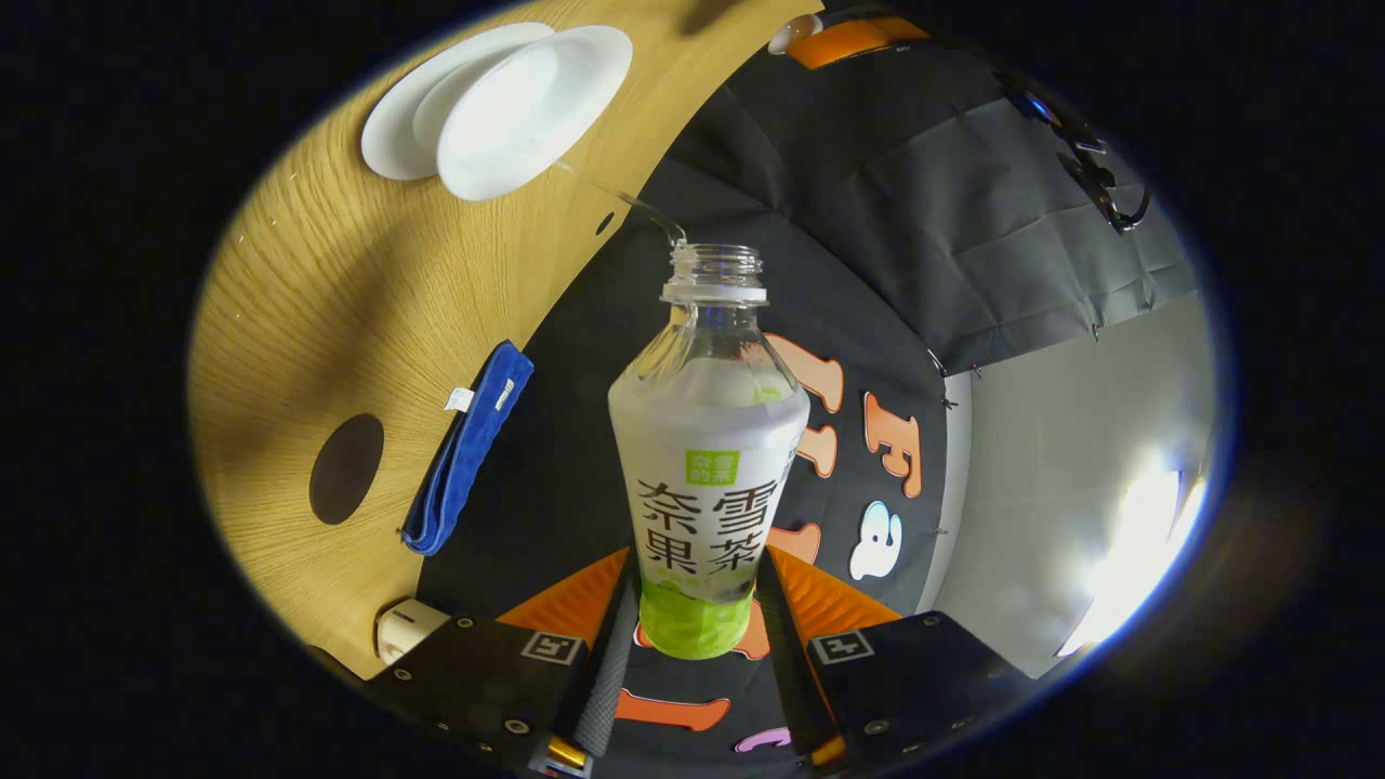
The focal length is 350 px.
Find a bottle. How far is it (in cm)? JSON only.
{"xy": [709, 398], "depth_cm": 7.7}
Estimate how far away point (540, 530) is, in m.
0.450
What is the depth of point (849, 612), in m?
0.078
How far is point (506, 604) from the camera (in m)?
0.386
